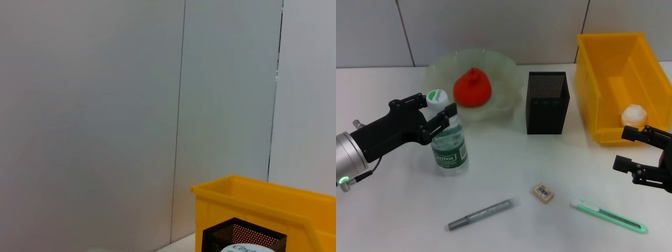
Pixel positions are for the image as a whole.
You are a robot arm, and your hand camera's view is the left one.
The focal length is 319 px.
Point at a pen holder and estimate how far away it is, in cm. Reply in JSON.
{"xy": [244, 236], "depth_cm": 41.0}
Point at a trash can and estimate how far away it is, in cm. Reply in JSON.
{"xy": [262, 196], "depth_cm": 57.3}
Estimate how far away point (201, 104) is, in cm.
61.2
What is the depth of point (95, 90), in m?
0.428
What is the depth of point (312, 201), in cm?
52.4
